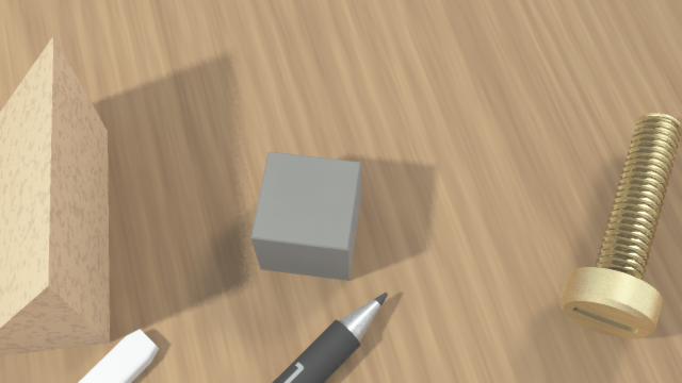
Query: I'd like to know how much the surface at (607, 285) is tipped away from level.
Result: Roughly 18°
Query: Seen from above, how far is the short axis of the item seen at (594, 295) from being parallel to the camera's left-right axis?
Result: Roughly 24°
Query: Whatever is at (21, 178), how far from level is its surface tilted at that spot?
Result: Roughly 52°
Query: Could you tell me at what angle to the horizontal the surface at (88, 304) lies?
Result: Roughly 90°
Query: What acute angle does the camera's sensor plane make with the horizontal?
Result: Roughly 24°
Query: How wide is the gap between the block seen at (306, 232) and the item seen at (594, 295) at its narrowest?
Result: Roughly 8.7cm
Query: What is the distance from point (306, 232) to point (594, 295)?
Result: Roughly 11.4cm
